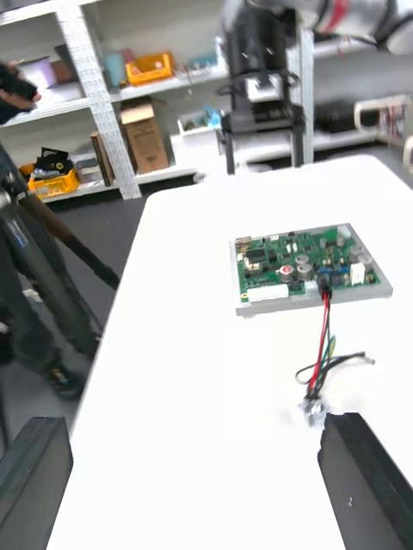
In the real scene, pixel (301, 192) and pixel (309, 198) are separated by 1.8 inches, point to point.
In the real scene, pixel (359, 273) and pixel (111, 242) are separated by 78.1 inches, point to point.
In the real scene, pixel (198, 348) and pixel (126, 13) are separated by 109.2 inches, point to point.
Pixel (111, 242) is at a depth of 87.7 inches.
